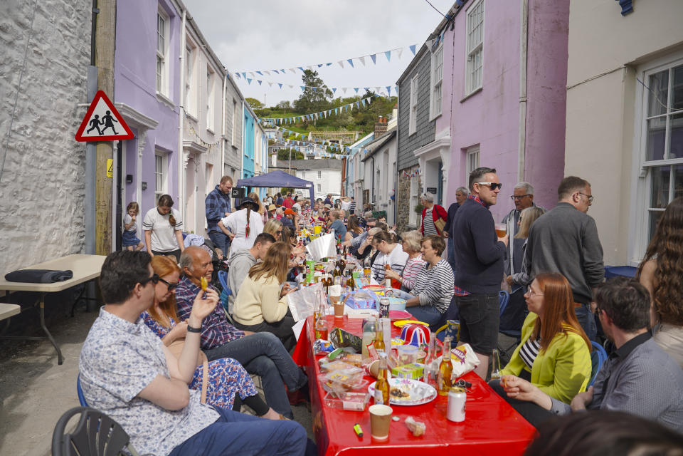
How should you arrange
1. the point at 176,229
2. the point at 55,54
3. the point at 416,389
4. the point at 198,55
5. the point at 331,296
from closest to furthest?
the point at 416,389, the point at 331,296, the point at 55,54, the point at 176,229, the point at 198,55

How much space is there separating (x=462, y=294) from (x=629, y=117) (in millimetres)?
2668

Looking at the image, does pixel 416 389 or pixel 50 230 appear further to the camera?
pixel 50 230

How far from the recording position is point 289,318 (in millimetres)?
4824

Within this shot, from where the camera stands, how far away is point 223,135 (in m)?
15.9

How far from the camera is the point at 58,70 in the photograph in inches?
225

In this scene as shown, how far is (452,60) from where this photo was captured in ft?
33.7

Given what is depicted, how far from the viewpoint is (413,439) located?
1.93 m

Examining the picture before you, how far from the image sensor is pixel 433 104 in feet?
39.2

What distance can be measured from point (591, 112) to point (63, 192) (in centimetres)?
664

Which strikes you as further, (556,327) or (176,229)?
(176,229)

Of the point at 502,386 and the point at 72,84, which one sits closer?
the point at 502,386

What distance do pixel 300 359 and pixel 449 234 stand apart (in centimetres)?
456

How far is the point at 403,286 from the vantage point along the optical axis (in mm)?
5602

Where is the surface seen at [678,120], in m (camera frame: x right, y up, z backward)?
(3.13, 0.99, -4.17)

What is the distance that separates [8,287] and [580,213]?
17.5ft

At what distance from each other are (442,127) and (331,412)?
32.5 feet

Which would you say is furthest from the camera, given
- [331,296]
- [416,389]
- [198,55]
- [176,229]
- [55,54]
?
[198,55]

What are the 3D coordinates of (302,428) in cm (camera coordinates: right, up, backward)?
(-22, -112, -252)

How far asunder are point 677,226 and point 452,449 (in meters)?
1.84

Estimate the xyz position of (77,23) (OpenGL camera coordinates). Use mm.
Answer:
(-3601, 2785, -6129)

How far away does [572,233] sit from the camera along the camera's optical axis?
374 centimetres

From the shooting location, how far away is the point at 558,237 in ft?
12.4
